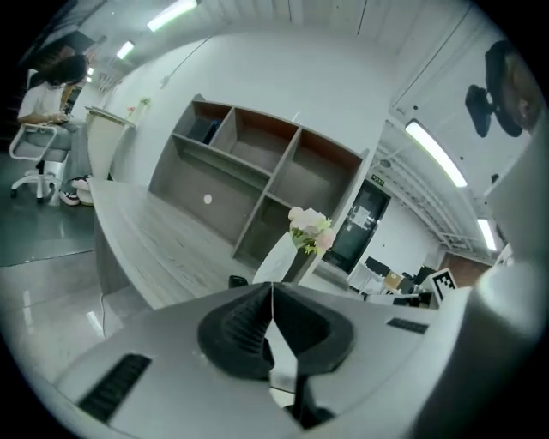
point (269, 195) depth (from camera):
42.7 centimeters
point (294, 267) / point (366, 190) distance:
342.2 centimeters
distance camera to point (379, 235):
279.4 centimeters
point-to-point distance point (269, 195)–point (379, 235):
366.2 centimeters
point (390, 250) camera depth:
273.0 centimeters
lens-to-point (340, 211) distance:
39.1 centimeters
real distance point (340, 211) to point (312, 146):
28.7 centimeters
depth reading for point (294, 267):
50.5 centimeters
